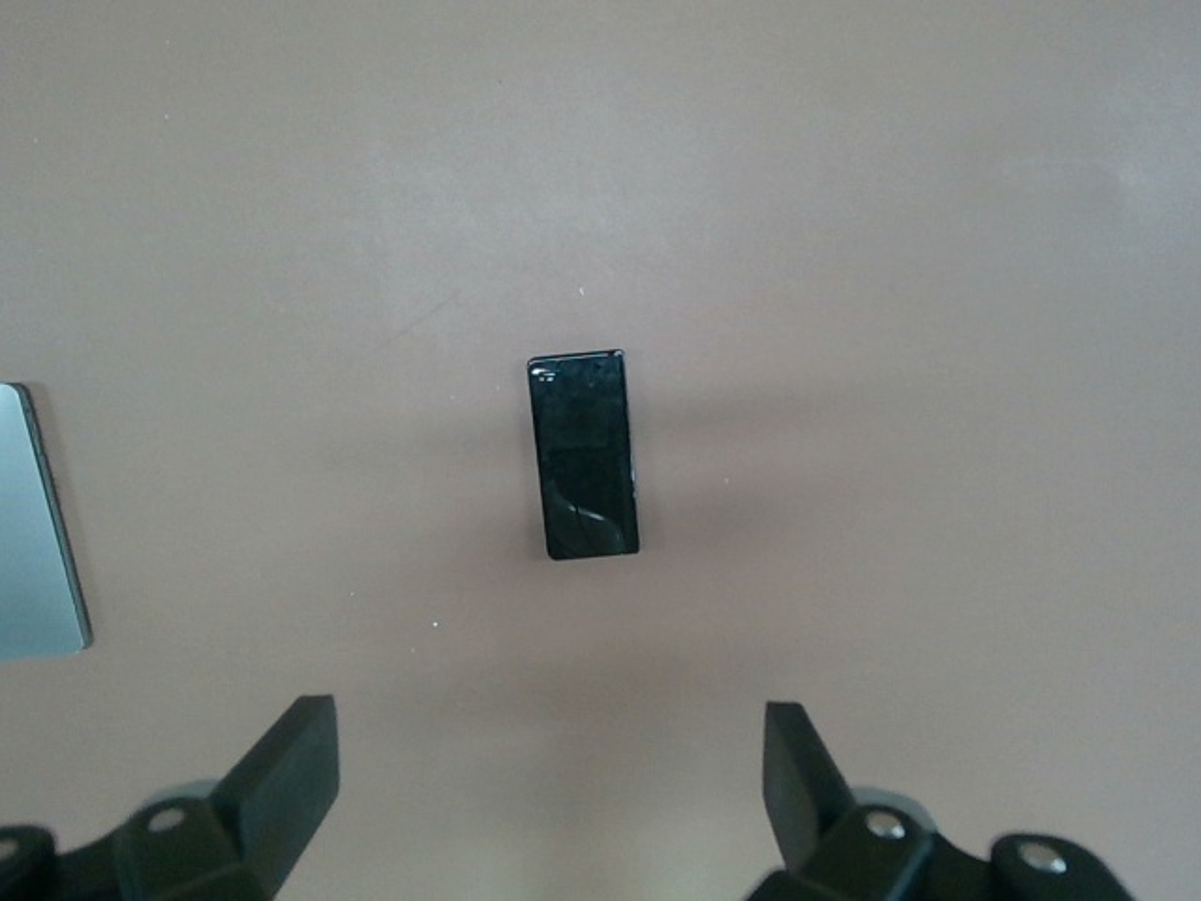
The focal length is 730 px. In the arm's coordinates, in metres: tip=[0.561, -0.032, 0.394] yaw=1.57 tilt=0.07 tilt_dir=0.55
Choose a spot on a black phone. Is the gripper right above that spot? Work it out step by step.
Black phone: at (577, 389)
Where the gripper would land: (566, 442)
Offset right in the picture ≈ 0.009 m
Offset up in the picture ≈ 0.040 m
Picture right, in the arm's axes = (cos(yaw), sin(yaw)) = (cos(1.57), sin(1.57)) = (0.001, 1.000)
Picture up, in the arm's axes = (-sin(yaw), cos(yaw)) = (-1.000, 0.001)
Move = offset right × picture right + offset up × picture up = 0.009 × (0.001, 1.000) + 0.040 × (-1.000, 0.001) = (-0.040, 0.009) m
Goal = tip + move = (0.561, -0.032) + (-0.040, 0.009) = (0.521, -0.023) m
Length of the move = √((-0.040)² + 0.009²) = 0.041 m
Lined up (within 0.02 m)? 0.041 ≥ 0.02, so no
